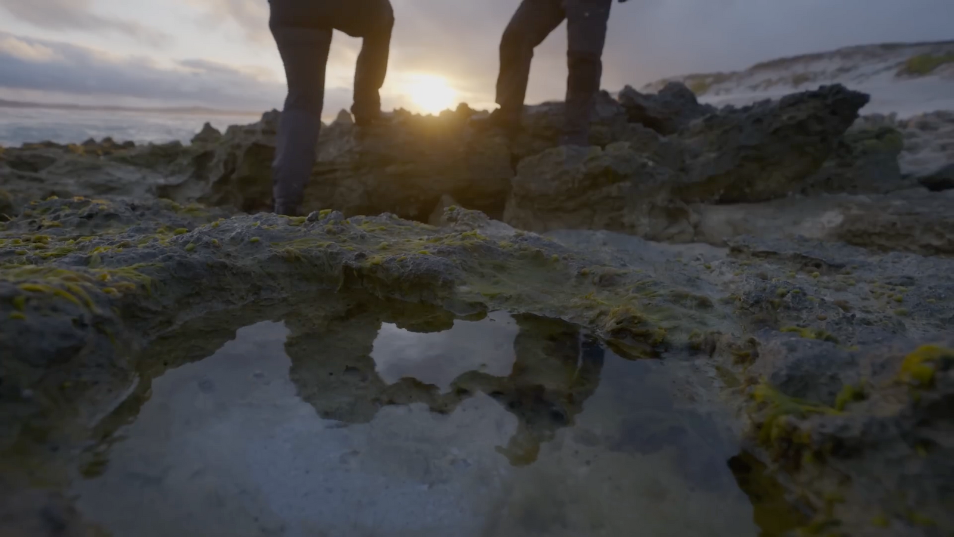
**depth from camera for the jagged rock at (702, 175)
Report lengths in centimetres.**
290.4 cm

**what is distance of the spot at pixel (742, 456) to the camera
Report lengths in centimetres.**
101.4 cm

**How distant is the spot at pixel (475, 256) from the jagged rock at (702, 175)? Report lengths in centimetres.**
176.0 cm

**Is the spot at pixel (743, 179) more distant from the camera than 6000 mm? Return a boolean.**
false

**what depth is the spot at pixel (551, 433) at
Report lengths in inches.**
41.7 in

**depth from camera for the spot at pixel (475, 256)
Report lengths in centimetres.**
154.5 cm

